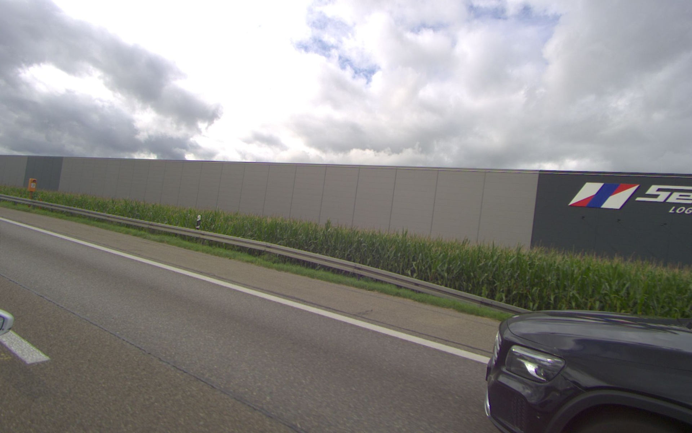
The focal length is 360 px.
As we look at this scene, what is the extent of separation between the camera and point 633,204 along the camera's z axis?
1795 inches

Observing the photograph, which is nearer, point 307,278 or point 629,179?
point 307,278

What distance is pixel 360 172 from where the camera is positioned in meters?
65.7

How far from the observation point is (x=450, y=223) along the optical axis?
56856 millimetres

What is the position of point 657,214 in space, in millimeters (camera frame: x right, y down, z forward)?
(38680, -1344, 44305)

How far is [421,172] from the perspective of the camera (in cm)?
5986

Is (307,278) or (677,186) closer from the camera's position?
(307,278)

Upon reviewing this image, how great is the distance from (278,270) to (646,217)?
5183 centimetres

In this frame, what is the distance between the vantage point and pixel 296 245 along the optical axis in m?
15.4

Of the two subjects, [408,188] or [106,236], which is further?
[408,188]

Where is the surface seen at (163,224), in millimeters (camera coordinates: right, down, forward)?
(-10849, -92, 20916)

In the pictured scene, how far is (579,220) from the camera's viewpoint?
48.4 metres

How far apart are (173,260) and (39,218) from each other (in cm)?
1352

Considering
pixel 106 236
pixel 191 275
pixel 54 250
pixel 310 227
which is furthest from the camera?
pixel 310 227

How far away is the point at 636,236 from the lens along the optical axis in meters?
45.2

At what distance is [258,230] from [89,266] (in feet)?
35.3

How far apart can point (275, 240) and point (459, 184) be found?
4618 cm

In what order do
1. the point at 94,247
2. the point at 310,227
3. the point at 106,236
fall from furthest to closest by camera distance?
1. the point at 310,227
2. the point at 106,236
3. the point at 94,247

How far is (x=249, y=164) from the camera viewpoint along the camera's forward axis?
3145 inches

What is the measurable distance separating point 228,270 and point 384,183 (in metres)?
54.9

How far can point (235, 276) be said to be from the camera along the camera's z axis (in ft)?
28.3

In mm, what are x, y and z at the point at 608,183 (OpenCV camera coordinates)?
(34559, -5375, 47023)

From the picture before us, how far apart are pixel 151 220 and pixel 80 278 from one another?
655 inches
